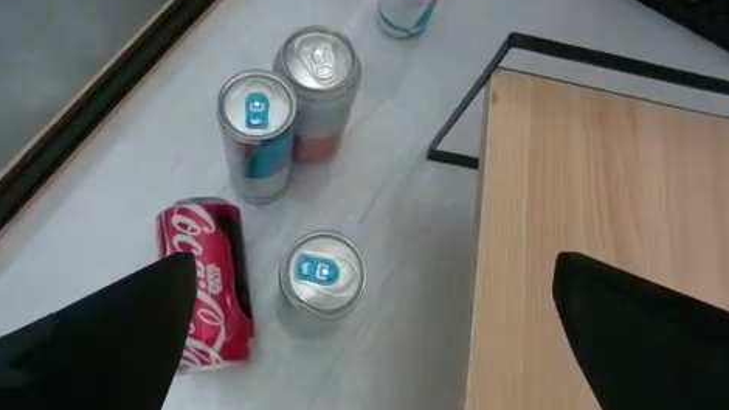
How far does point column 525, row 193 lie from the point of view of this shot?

0.318 meters.

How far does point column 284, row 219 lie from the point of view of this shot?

0.437 meters.

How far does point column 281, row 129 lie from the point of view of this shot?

0.319 meters.

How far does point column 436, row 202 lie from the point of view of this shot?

0.468 meters.

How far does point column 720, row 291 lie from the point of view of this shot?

0.322 meters.

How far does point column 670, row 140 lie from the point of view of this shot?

0.350 meters.

